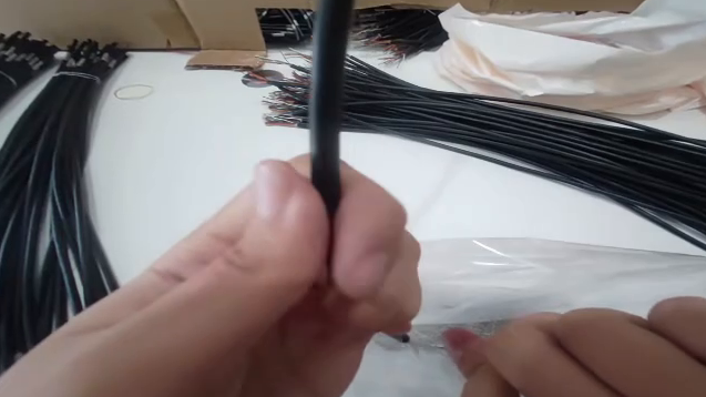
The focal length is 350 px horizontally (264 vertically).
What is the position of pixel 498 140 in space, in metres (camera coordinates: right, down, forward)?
(0.138, -0.073, 0.322)

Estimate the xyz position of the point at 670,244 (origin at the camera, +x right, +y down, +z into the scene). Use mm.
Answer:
(252, 48, 242)

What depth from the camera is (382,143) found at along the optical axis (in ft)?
1.175

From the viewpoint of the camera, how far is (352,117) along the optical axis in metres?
0.373

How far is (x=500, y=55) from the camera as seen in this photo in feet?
1.143

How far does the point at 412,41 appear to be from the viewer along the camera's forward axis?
480 mm

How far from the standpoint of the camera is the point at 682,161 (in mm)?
255

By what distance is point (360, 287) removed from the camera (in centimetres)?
6.2

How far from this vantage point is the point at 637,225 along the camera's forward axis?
25.5 centimetres

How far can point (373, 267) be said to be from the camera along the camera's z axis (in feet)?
0.206

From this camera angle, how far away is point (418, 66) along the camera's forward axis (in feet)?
1.516

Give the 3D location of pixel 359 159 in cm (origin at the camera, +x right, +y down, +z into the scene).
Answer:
(0.8, -5.0, 34.7)

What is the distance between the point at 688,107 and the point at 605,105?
0.330 feet
